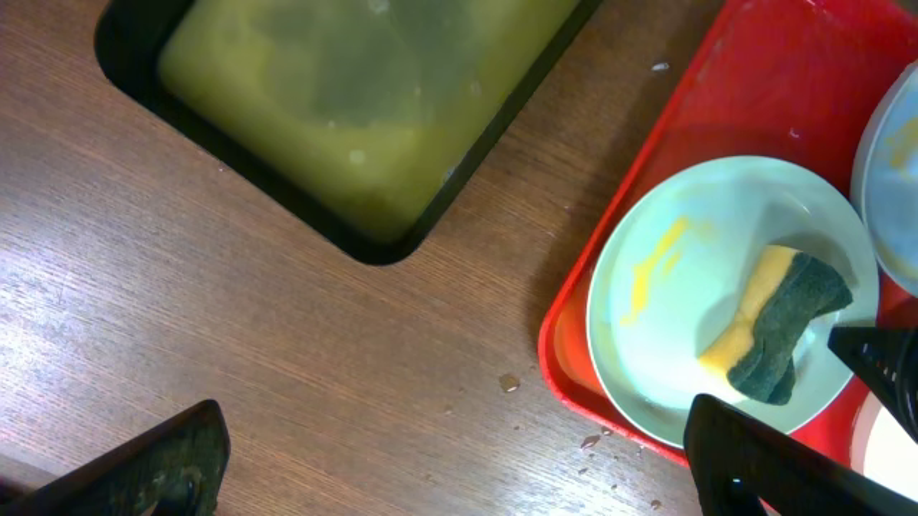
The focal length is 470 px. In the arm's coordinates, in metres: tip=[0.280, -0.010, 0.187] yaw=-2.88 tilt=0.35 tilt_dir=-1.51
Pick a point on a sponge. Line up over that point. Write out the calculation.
Sponge: at (798, 291)
Where the gripper would land: (434, 277)
Gap right in the image ≈ 0.218 m
Gap up in the image ≈ -0.005 m
Image right, in the arm's axes = (cos(yaw), sin(yaw)) = (cos(-2.88), sin(-2.88)) = (-0.966, -0.259)
Image up, in the arm's axes = (-sin(yaw), cos(yaw)) = (0.259, -0.966)
Move = gap right × image right + gap up × image up = 0.218 × (-0.966, -0.259) + (-0.005) × (0.259, -0.966) = (-0.212, -0.052) m
Target = tip + move = (0.280, -0.010) + (-0.212, -0.052) = (0.068, -0.062) m
Distance to move = √((-0.212)² + (-0.052)²) = 0.218 m
Lined up already (within 0.02 m)? 0.218 ≥ 0.02, so no
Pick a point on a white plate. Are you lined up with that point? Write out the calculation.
White plate: at (750, 201)
Where the gripper would land: (434, 277)
Gap right in the image ≈ 0.201 m
Gap up in the image ≈ 0.050 m
Image right, in the arm's axes = (cos(yaw), sin(yaw)) = (cos(-2.88), sin(-2.88)) = (-0.966, -0.259)
Image up, in the arm's axes = (-sin(yaw), cos(yaw)) = (0.259, -0.966)
Move = gap right × image right + gap up × image up = 0.201 × (-0.966, -0.259) + 0.050 × (0.259, -0.966) = (-0.181, -0.100) m
Target = tip + move = (0.280, -0.010) + (-0.181, -0.100) = (0.099, -0.110) m
Distance to move = √((-0.181)² + (-0.100)²) = 0.207 m
Lined up (within 0.02 m)? 0.207 ≥ 0.02, so no
